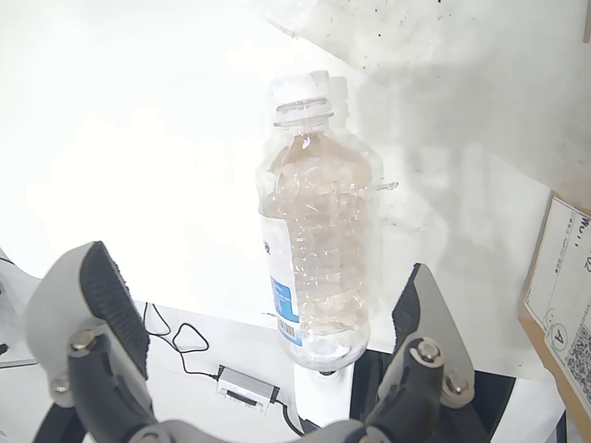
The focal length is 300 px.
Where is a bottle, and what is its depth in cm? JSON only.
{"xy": [316, 172], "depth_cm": 15.3}
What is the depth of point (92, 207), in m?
0.277
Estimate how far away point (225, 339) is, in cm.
126.7
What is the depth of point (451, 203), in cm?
18.7
